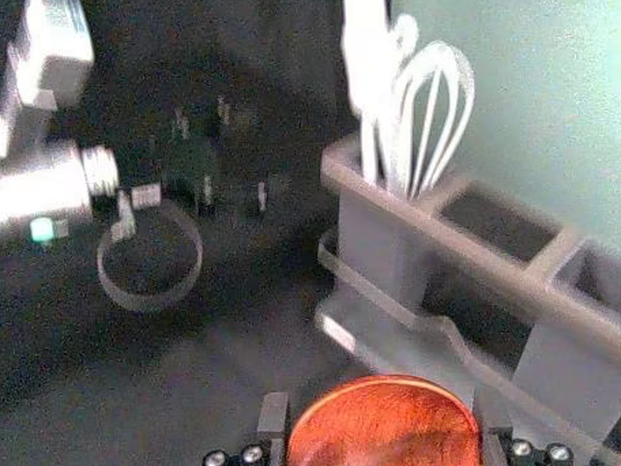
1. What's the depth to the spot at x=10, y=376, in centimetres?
The camera is 41.8 cm from the spot at x=10, y=376.
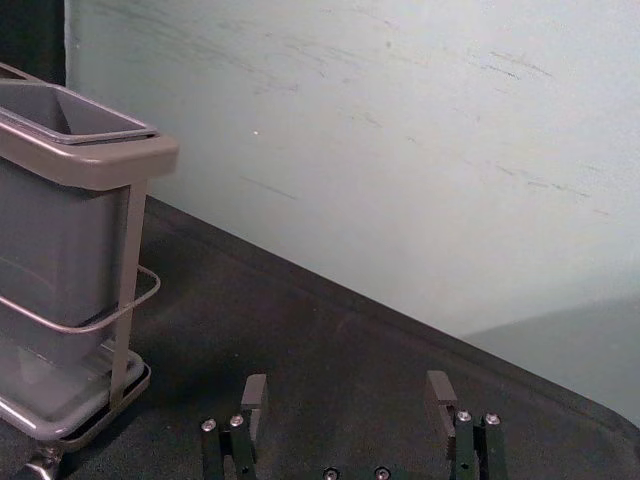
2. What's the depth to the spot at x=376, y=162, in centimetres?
The camera is 66.8 cm from the spot at x=376, y=162.
